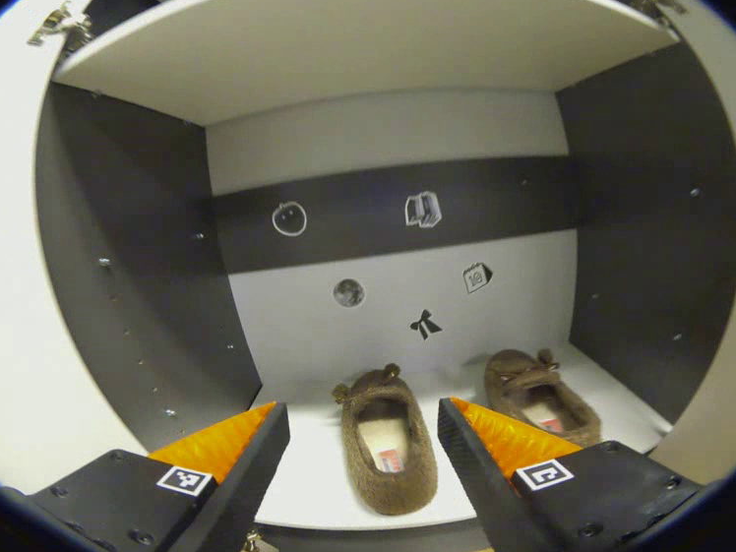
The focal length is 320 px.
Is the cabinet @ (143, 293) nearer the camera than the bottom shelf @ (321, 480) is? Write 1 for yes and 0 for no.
1
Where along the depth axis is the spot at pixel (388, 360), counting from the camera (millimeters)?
The depth is 444 mm.
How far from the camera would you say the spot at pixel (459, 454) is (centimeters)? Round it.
Its depth is about 11 cm.
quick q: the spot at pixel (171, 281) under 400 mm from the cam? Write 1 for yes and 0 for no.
1
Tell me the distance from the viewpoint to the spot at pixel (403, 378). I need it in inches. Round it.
Roughly 17 in.
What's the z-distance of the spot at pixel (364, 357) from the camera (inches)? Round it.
Around 17 in.
